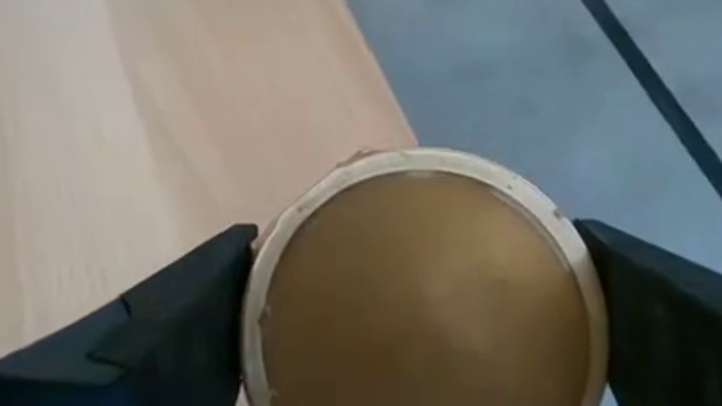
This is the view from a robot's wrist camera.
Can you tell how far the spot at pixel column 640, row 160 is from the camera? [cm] 140.6
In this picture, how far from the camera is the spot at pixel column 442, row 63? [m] 1.439
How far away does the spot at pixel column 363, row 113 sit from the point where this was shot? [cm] 25.0
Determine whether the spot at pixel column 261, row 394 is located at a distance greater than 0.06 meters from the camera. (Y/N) Y
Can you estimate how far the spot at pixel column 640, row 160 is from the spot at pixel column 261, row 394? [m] 1.496
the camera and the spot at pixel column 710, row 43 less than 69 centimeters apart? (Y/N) N
